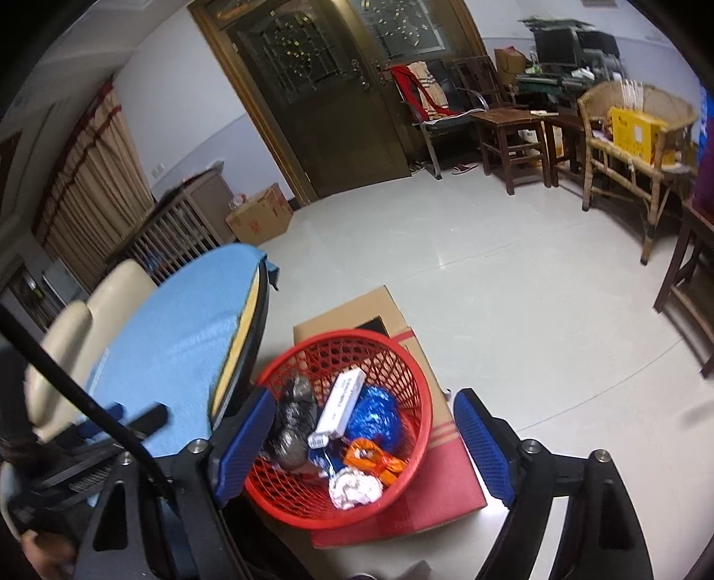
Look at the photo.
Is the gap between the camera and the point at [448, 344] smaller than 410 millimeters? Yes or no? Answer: No.
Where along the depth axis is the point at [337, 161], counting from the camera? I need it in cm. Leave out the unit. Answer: 222.7
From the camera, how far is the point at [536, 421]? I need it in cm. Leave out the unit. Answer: 64.8
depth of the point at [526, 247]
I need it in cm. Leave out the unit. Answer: 111.4
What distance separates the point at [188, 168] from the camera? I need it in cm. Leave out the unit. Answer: 206.3
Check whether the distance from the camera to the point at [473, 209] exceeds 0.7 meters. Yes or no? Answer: Yes.
